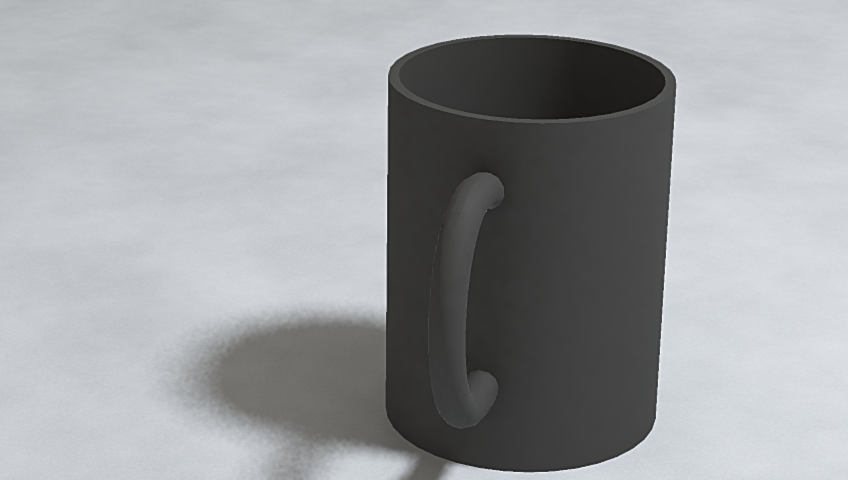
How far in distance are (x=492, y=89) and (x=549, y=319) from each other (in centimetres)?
8.8

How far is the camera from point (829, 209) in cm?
78.7

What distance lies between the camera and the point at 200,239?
0.751 meters

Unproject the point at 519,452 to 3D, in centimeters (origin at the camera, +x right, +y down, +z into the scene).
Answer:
(2.7, 6.0, 59.2)

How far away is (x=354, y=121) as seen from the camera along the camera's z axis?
0.873m

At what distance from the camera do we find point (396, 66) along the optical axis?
59.9cm

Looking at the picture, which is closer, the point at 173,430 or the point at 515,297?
the point at 515,297

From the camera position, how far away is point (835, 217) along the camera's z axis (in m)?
0.780

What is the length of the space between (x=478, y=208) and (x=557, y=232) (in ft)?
0.104

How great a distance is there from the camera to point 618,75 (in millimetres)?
619

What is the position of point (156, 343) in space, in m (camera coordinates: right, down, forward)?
(-0.085, 0.033, 0.670)

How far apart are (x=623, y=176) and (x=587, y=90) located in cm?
6.6

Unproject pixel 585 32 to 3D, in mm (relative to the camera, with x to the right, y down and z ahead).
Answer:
(77, -99, 997)

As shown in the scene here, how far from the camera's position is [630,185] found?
0.571 meters

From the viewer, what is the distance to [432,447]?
23.73 inches

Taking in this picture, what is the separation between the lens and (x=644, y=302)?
59.2cm

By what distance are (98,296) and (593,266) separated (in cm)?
20.3

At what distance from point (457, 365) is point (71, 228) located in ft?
0.836

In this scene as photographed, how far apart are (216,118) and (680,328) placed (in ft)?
0.871
